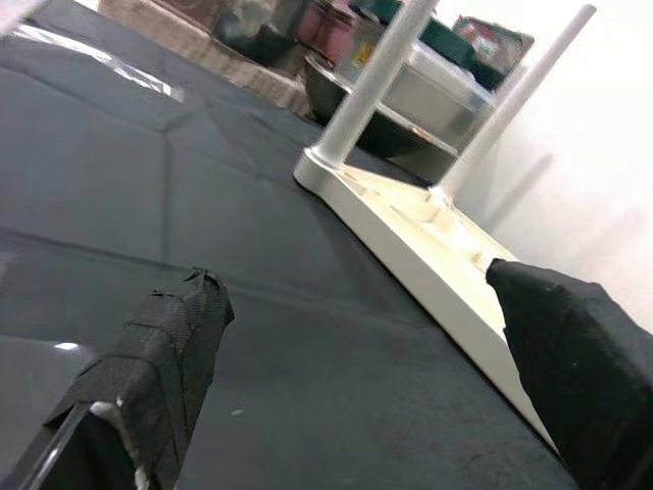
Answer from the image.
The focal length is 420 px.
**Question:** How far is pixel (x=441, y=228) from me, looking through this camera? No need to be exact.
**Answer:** 64 centimetres.

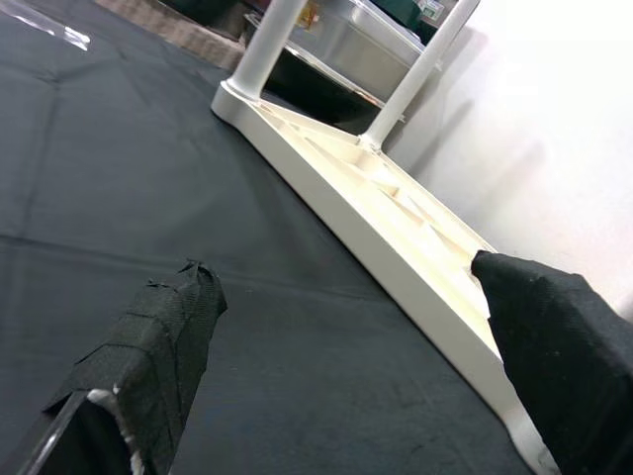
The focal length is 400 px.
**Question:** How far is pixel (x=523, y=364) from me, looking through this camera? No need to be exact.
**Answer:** 8 centimetres.

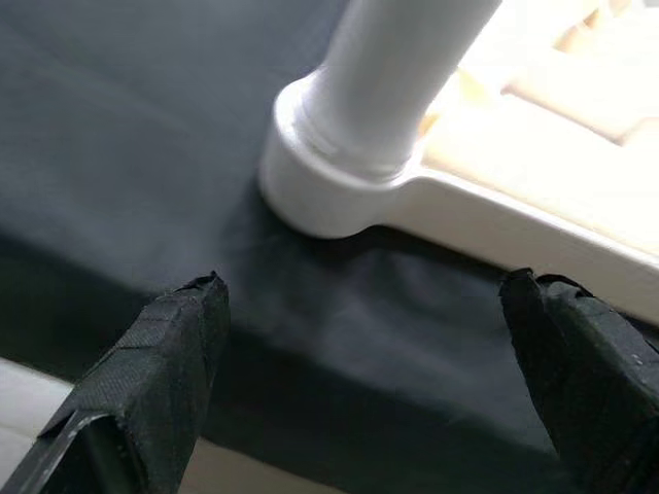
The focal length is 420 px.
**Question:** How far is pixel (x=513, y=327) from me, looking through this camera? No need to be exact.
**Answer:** 10 centimetres.

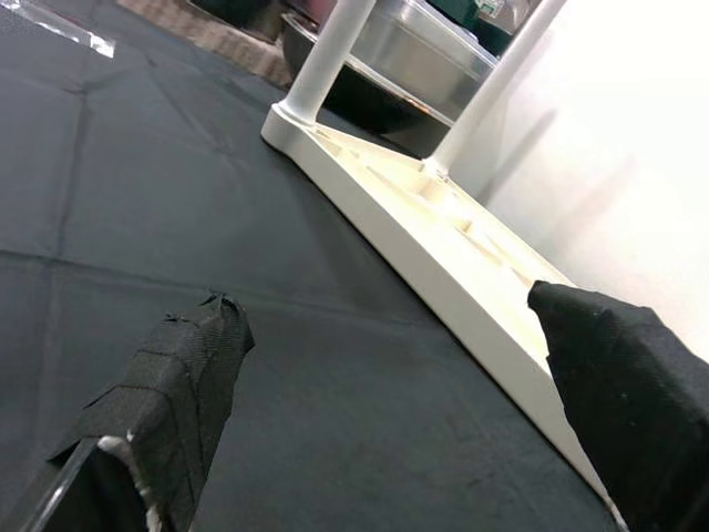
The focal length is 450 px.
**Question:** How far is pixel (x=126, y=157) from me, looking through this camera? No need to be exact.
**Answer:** 30 centimetres.

